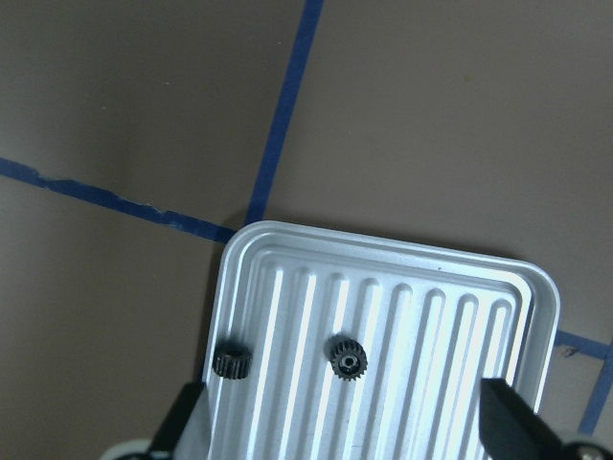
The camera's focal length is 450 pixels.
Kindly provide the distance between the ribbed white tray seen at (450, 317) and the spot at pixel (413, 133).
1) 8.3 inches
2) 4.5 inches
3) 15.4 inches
2
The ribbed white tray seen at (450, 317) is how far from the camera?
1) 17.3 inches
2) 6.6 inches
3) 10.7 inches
3
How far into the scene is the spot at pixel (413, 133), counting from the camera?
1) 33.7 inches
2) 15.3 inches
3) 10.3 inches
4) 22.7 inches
3
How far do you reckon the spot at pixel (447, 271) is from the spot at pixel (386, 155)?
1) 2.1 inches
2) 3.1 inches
2
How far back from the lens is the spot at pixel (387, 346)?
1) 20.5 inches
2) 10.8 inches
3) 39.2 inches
2
